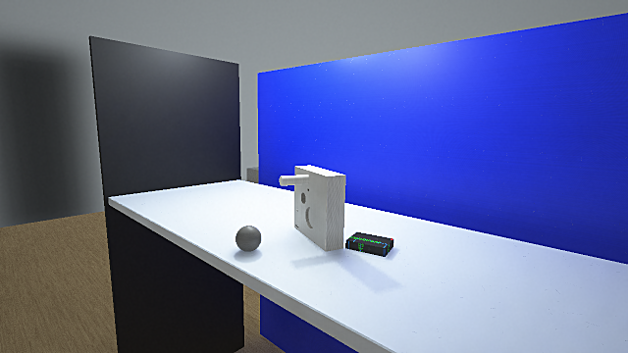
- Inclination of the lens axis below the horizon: 9 deg
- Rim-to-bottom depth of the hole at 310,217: 8 mm
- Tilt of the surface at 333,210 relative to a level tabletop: 90 deg
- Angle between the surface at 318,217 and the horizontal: 88 deg
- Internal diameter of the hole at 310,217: 53 mm
